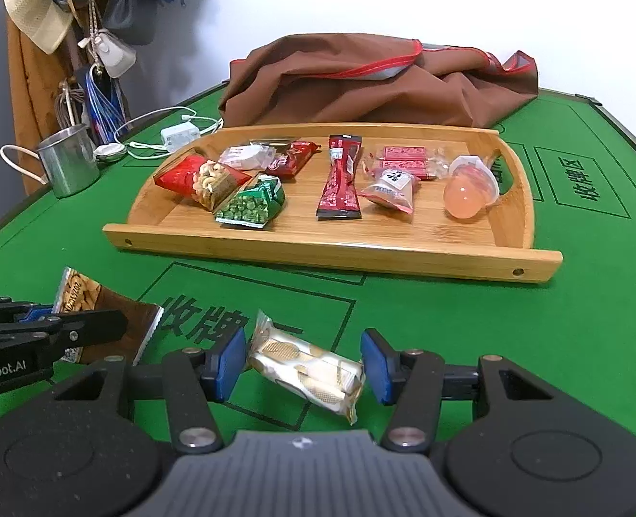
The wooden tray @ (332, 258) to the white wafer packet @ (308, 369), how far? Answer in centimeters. 12.0 cm
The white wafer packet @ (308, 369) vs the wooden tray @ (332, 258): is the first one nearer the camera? Yes
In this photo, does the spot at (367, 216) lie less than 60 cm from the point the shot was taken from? Yes
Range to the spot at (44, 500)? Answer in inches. 1.2 in
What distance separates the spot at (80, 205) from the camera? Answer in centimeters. 41.1 cm
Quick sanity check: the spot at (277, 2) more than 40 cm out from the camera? Yes
